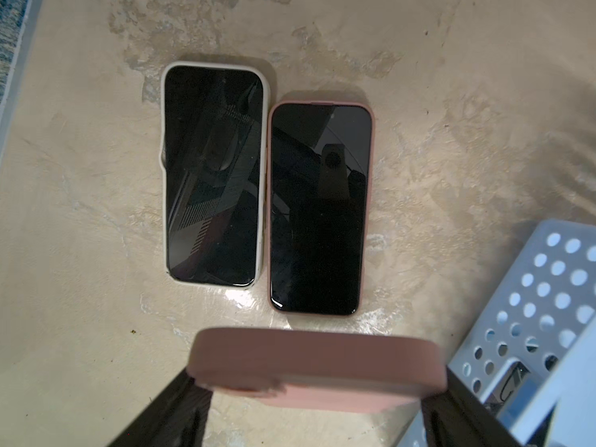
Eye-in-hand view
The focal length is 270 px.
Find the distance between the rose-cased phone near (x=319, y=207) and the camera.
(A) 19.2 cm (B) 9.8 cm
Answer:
A
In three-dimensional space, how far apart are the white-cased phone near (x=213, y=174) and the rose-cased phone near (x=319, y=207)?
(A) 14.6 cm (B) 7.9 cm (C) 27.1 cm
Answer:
B
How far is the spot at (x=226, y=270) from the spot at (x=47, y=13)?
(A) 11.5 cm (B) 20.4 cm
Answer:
B
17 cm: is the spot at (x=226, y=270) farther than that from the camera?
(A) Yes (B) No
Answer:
A
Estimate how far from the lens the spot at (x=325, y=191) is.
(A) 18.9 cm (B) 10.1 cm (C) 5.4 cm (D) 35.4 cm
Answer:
A
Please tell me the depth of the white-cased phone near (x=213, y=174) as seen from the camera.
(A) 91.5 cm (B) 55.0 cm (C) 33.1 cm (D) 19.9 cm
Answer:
D
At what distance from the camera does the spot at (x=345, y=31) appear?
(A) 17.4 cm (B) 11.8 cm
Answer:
A
